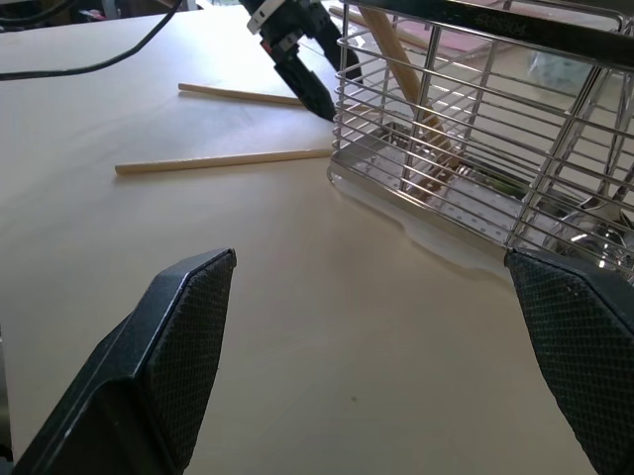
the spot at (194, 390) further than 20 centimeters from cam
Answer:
nope
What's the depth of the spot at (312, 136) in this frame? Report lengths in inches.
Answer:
Looks like 14.5 inches.
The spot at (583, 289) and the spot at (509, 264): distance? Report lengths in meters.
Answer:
Just about 0.031 meters.
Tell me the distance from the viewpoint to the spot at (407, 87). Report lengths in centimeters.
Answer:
Roughly 25.1 centimeters.
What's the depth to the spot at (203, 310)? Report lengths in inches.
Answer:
3.1 inches.
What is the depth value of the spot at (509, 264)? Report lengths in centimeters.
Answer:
Close to 10.2 centimeters.
